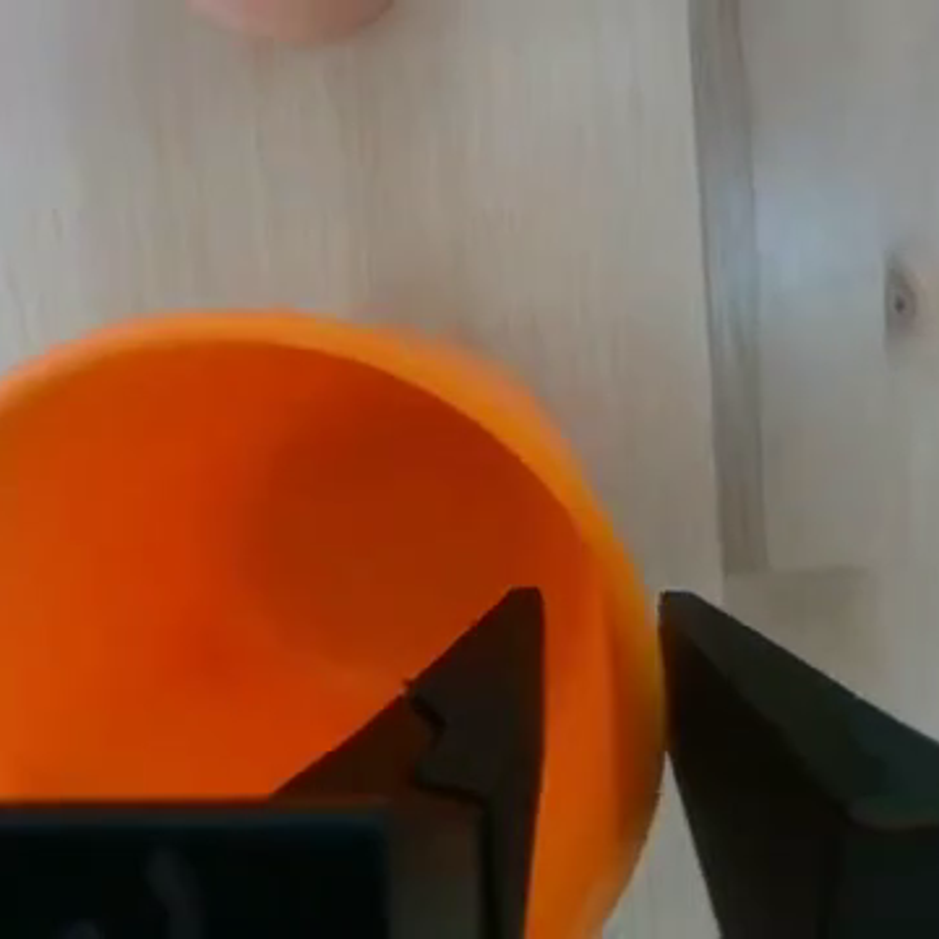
[request] is the orange mug at [217, 588] more right than the gripper fingers
(yes/no)
[reply] no
[request] What's the depth to the orange mug at [217, 588], in millimetres?
[reply] around 139 millimetres
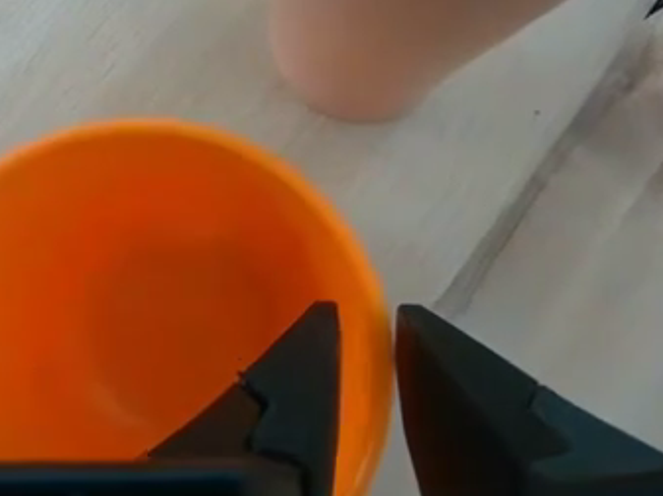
[request] is the orange mug at [101, 321] more right than the gripper fingers
(yes/no)
[reply] no
[request] What's the depth to the orange mug at [101, 321], in millimetres?
[reply] around 150 millimetres
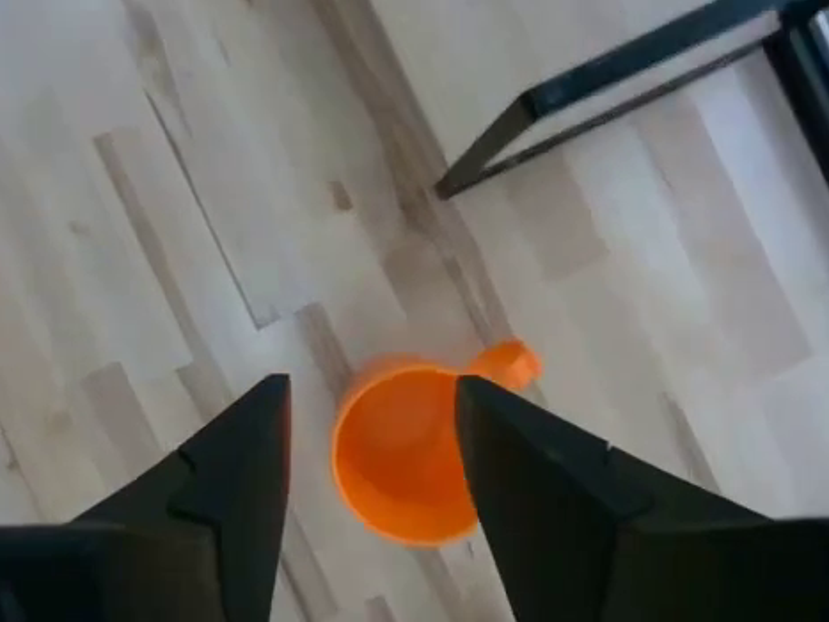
[request] is the mug at [402, 454] more right than the gripper fingers
(yes/no)
[reply] yes
[request] What's the depth to the mug at [402, 454], in millimetres?
[reply] around 357 millimetres
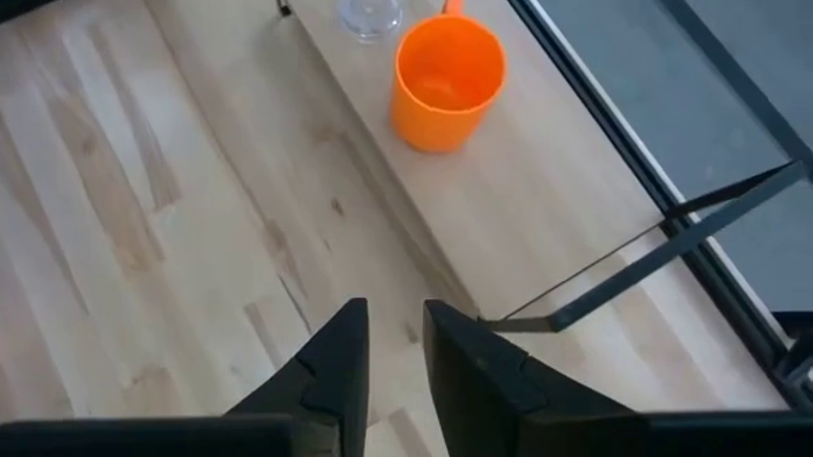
[request] is the mug at [447, 77] more right than the gripper fingers
(yes/no)
[reply] yes
[request] What's the depth to the mug at [447, 77], in millimetres?
[reply] around 407 millimetres
